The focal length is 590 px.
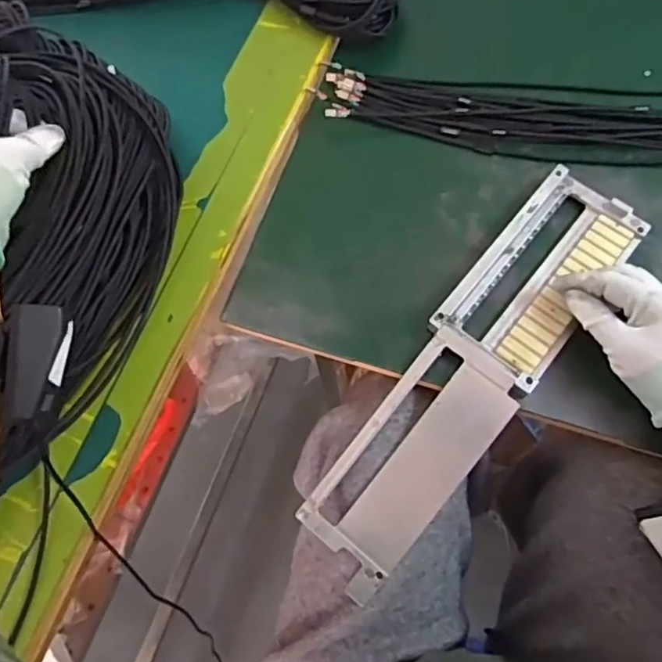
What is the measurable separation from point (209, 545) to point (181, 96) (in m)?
0.837

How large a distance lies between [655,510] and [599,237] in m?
0.233

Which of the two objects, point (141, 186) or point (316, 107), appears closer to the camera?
point (141, 186)

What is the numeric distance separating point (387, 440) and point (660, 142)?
0.388 meters

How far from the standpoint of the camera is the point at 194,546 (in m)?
1.153

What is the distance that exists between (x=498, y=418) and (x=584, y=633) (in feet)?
0.628

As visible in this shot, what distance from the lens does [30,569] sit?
1.452 ft

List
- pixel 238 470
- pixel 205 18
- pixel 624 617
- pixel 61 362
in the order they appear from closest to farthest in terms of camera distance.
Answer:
1. pixel 61 362
2. pixel 624 617
3. pixel 205 18
4. pixel 238 470

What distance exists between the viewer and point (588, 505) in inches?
19.51

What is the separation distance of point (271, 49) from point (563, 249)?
360mm

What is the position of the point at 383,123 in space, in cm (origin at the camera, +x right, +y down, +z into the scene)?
(5.3, -21.1, 58.5)

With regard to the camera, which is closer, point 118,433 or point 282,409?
point 118,433

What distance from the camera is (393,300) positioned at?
52.8 cm

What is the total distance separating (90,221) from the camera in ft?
1.539

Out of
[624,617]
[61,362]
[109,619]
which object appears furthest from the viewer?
[109,619]

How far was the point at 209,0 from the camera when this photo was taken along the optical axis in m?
0.699

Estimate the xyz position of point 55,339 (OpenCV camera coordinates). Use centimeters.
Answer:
(-16.8, 0.5, 35.9)

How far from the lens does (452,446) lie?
487mm

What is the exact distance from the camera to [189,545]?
1.152 m

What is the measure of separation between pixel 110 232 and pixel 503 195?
0.356 metres

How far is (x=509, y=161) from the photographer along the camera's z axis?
56.6 cm

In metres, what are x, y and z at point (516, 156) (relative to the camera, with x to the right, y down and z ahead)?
(0.181, -0.172, 0.569)

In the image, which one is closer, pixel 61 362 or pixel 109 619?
pixel 61 362
